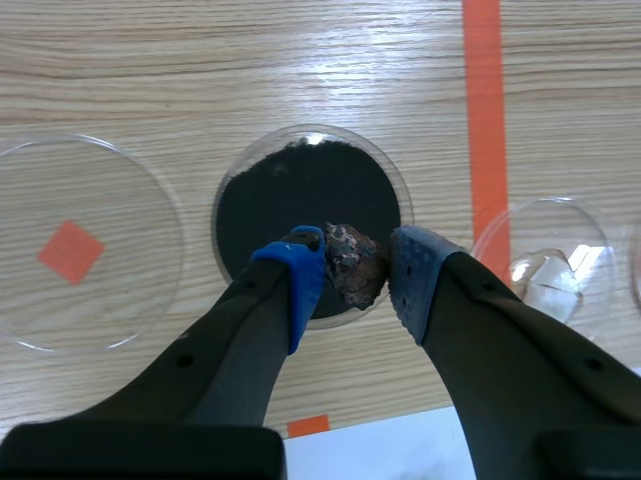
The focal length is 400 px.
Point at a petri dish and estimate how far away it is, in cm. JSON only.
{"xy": [92, 249], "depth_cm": 16.6}
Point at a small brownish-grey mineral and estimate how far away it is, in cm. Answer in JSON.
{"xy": [357, 265], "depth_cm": 13.9}
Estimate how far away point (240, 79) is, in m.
0.17
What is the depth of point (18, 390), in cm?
16.6
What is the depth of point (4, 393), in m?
0.17
